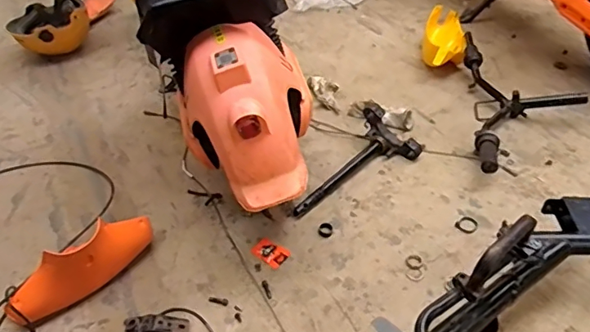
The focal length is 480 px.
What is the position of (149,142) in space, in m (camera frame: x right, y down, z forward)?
(-0.381, -0.061, 1.246)

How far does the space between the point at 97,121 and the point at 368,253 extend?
32.36 inches

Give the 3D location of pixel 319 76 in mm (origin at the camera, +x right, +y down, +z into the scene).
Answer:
(71, -270, 1479)

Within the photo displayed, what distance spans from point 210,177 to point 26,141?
511mm

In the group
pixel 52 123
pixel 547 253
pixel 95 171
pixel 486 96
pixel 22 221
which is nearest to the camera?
pixel 547 253

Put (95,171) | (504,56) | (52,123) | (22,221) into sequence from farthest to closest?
(504,56) → (52,123) → (95,171) → (22,221)

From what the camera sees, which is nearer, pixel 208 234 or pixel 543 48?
pixel 208 234

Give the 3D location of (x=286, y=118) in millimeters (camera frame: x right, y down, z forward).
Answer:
(-15, -80, 818)

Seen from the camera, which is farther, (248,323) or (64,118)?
(64,118)

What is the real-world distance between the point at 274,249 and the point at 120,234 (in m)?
0.313

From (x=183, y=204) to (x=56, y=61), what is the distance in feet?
2.723

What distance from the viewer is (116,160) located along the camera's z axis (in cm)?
118.8

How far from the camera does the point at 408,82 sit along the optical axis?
5.070 ft

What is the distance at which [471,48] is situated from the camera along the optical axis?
154.0 centimetres

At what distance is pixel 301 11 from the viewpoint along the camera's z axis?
1.910 metres

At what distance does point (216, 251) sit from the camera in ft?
3.265

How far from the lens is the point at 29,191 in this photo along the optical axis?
43.03 inches

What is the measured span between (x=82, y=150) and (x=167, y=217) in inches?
13.78

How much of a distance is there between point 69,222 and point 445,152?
91.8cm

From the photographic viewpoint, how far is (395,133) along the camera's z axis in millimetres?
1298

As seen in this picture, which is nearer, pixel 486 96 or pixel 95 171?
pixel 95 171

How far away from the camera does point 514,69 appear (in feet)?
5.228

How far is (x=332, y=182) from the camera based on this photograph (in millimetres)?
1147
